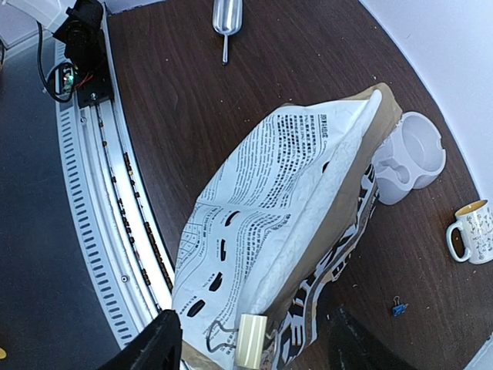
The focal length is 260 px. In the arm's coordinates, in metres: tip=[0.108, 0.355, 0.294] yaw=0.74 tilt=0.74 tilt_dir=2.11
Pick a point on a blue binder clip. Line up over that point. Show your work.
Blue binder clip: at (399, 307)
Going straight down, the gripper lands at: (249, 316)
Gap right in the image ≈ 0.313 m
Gap up in the image ≈ -0.079 m (measured parallel to the ground, though from here the point appears above the landing spot)
Image right, in the arm's axes = (cos(yaw), sin(yaw)) = (cos(0.74), sin(0.74)) = (0.738, 0.674)
Image up, in the arm's axes = (-sin(yaw), cos(yaw)) = (-0.674, 0.738)
Move = gap right * image right + gap up * image up = 0.313 * (0.738, 0.674) + (-0.079) * (-0.674, 0.738) = (0.284, 0.153) m
Target = tip + move = (0.108, 0.355) + (0.284, 0.153) = (0.392, 0.508) m
Length of the move = sqrt(0.284^2 + 0.153^2) = 0.323 m
Already lined up (within 0.02 m)? 0.323 >= 0.02, so no
